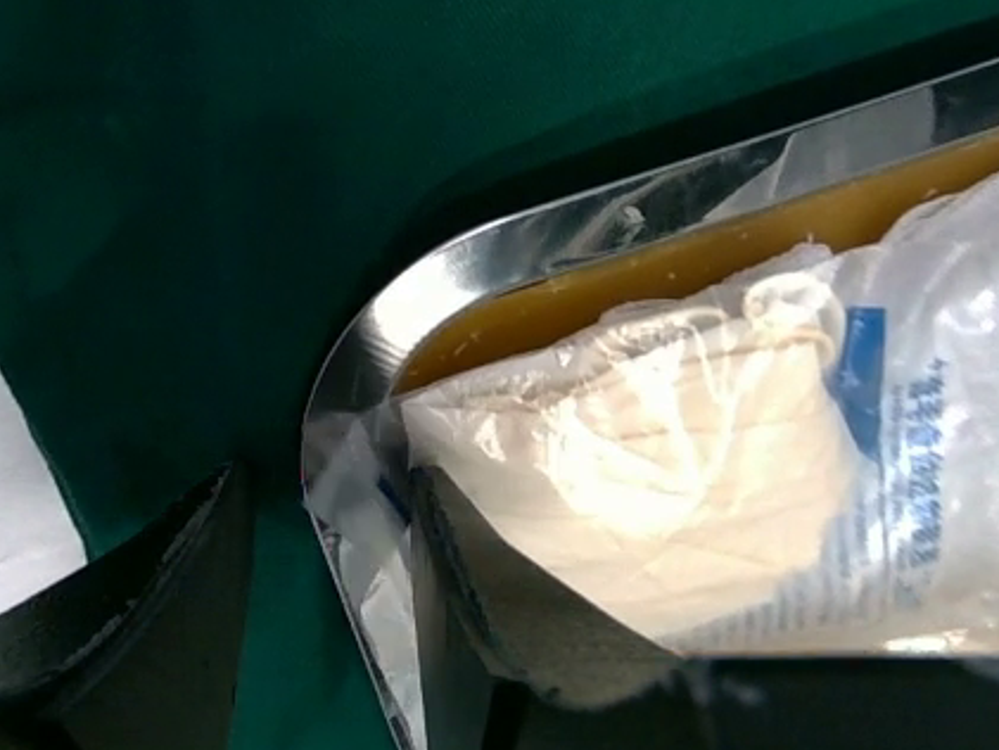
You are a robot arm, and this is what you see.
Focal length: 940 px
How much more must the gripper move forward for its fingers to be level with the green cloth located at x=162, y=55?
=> 2.1 cm from the fingertips.
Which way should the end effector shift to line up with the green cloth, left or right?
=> I'd say left.
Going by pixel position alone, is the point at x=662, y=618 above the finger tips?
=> No.
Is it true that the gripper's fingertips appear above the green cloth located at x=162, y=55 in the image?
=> No.
